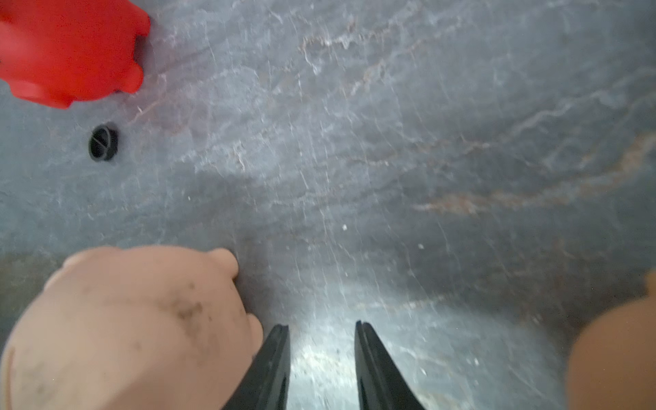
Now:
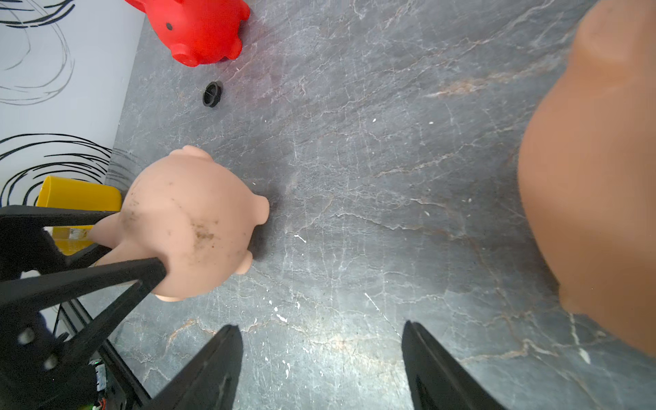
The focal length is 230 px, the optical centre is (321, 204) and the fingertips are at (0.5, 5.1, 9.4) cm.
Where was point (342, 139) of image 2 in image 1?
[301, 246]
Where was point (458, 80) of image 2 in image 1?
[453, 193]
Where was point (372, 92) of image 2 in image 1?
[339, 187]
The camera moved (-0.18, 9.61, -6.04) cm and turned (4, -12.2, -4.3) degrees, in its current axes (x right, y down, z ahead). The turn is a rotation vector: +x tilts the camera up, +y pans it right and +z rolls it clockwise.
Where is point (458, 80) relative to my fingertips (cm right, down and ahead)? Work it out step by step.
Match in image 1: (453, 193)
Lens distortion: small
Corrected for the turn = (453, 193) rotated by (-4, 12.2, 4.3) degrees = (528, 222)
Shift in y = 222 - 80 = 142 px
Pixels from centre = 222 - 204 = 18 px
Depth = (focal length * move down - pixels from centre * move ahead) / shift = (230 * 9.61 - 18 * (-6.04)) / 142 = (2210.3 - (-108.72)) / 142 = 2319.02 / 142 = 16.3 cm
Right of the camera ≈ 9.8 cm
Down from the camera ≈ -8.2 cm
Offset = (right, down, depth) - fingertips = (9.8, -8.2, 16.3) - (0.5, 5.1, 9.4) = (9.3, -13.3, 6.9) cm
Between the fingers? no
